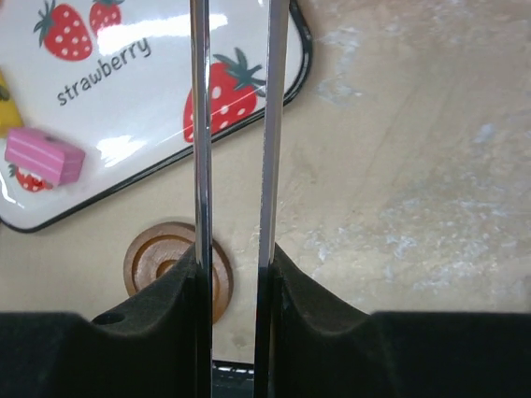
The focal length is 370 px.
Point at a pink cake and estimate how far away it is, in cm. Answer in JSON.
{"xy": [35, 151], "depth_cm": 33.6}
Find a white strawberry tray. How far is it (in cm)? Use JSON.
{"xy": [110, 92], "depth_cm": 33.4}
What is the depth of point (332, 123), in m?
0.292
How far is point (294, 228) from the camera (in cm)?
31.7
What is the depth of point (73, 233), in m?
0.381
